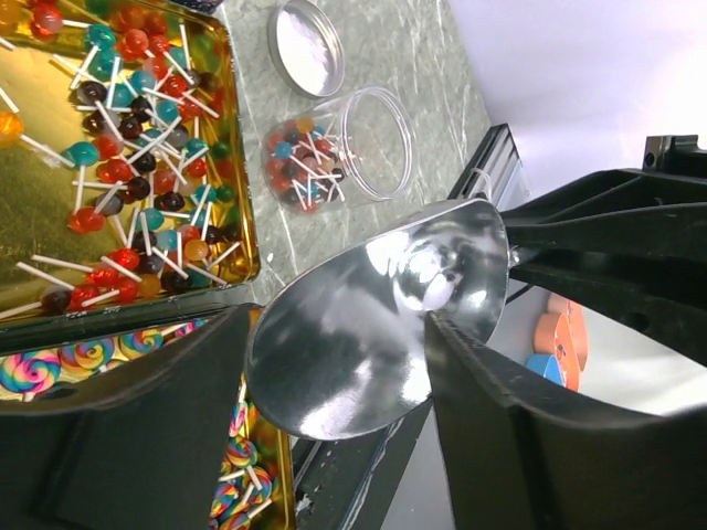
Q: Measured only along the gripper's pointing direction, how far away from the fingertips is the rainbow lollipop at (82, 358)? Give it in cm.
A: About 2.9 centimeters along the axis.
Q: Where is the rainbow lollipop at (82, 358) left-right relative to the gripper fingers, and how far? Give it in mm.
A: Should be 145 millimeters left.
